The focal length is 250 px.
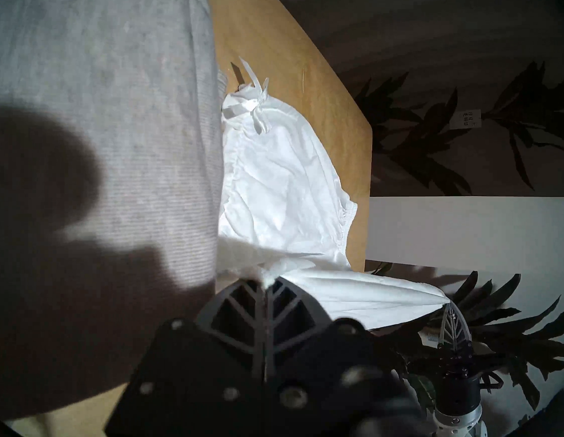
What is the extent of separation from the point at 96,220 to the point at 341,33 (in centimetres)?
109.5

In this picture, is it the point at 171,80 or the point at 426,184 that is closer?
the point at 171,80

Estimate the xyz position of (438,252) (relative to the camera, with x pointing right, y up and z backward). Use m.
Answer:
(0.449, -0.098, -0.678)

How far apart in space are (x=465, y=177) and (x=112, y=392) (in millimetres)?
1245

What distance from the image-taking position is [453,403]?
0.29m

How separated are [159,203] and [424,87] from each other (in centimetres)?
141.3

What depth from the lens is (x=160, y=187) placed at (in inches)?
3.24

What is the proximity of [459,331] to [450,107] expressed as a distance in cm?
91.6

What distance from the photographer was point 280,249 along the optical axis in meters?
0.27

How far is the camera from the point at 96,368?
0.07 m

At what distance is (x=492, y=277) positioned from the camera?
1.00 m

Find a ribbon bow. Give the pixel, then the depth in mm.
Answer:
[252, 107], 216 mm

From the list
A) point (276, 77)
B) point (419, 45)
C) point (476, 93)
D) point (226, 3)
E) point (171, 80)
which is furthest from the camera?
point (476, 93)

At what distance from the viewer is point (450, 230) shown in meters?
0.67

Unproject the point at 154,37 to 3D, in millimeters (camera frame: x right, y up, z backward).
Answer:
(-45, 65, -74)

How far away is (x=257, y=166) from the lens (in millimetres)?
234

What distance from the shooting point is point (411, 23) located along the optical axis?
0.75 metres

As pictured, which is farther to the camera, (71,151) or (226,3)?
(226,3)
